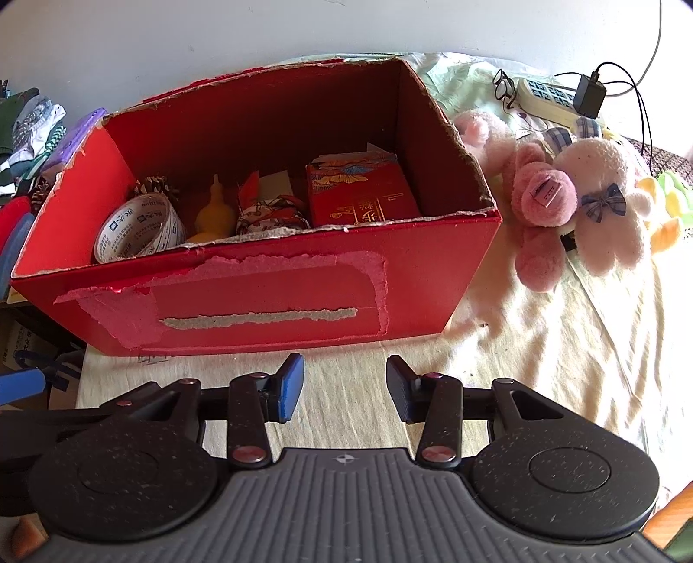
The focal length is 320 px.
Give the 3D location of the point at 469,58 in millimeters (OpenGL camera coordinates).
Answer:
(249, 451, -505)

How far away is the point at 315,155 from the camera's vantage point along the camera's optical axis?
1.013ft

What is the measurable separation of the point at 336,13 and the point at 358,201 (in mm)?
487

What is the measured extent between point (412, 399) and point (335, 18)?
2.144 ft

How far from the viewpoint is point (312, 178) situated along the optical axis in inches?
10.54

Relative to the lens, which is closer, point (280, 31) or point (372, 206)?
point (372, 206)

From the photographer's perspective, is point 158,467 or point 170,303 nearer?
point 158,467

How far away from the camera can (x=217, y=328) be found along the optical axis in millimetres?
190

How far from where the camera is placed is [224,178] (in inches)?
12.41

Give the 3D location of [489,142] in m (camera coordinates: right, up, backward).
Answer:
(0.139, 0.136, -0.273)

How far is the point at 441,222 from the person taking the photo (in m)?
0.130

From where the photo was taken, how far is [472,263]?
15.8cm

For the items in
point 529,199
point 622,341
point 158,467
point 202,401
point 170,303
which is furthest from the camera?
point 622,341

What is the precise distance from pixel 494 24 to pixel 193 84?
61.4cm

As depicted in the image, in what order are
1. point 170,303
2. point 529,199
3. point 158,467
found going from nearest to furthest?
1. point 158,467
2. point 170,303
3. point 529,199

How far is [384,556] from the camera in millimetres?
33

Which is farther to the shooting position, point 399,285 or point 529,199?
point 529,199

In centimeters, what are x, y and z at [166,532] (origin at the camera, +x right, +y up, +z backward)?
(-2.8, -3.9, -3.3)

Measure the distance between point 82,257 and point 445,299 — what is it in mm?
286

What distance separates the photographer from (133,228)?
10.46 inches

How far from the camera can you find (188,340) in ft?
0.676

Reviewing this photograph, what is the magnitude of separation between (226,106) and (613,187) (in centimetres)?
33.8

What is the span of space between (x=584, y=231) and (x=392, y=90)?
20.7cm
